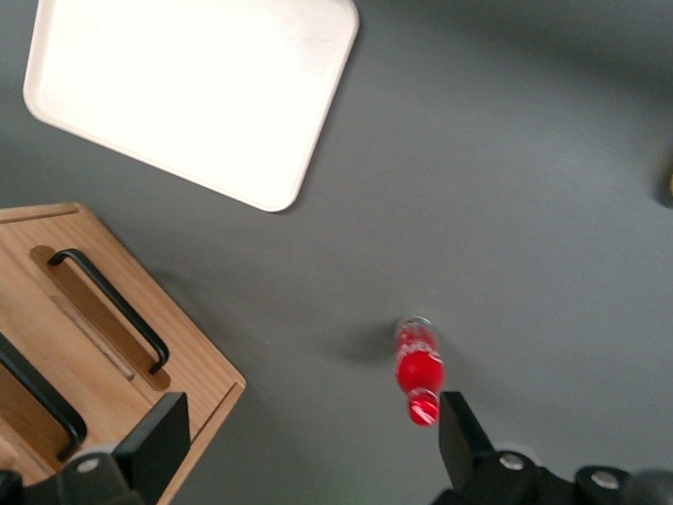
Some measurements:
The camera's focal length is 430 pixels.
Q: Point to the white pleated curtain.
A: no white pleated curtain in this image
